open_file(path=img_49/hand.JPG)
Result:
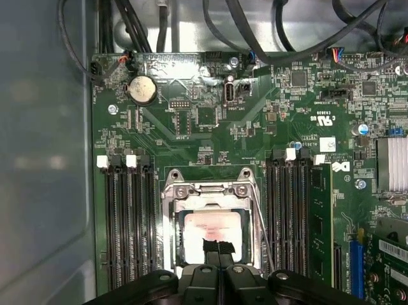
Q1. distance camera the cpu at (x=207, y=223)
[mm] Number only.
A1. 192

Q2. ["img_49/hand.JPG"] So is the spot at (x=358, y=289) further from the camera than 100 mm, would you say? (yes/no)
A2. Yes

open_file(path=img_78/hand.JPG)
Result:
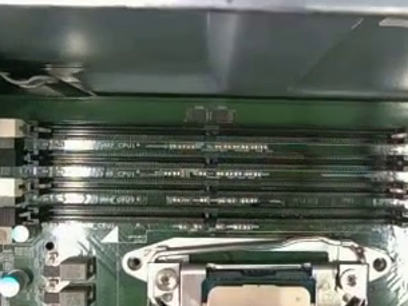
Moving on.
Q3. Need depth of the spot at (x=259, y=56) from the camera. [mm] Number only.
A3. 135

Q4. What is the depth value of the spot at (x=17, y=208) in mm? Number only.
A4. 189

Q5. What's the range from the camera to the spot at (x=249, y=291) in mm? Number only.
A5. 195

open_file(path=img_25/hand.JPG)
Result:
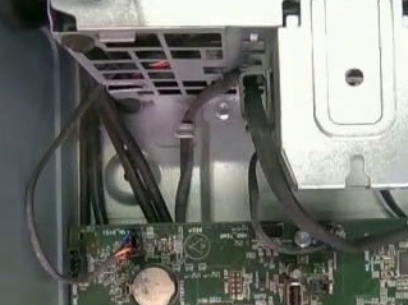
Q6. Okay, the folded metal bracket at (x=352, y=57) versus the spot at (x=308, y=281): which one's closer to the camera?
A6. folded metal bracket at (x=352, y=57)

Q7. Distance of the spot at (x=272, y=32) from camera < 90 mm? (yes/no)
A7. No

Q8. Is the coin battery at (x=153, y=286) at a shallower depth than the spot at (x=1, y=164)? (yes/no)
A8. No

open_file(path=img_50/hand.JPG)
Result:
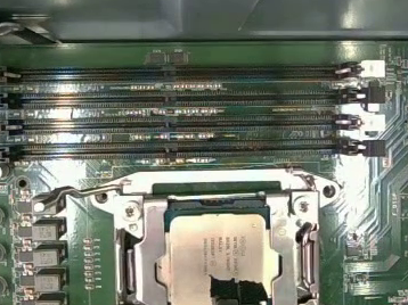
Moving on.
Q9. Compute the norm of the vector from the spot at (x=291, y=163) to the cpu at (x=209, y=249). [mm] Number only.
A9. 49

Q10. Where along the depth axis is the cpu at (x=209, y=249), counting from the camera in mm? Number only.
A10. 185

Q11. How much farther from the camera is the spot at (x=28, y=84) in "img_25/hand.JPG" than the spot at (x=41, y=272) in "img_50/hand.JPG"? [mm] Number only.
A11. 34

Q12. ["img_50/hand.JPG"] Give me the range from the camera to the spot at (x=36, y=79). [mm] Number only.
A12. 182

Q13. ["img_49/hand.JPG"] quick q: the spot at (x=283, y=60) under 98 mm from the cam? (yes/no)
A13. No

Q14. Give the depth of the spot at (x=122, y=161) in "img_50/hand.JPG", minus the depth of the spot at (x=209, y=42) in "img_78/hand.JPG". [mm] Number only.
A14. 63

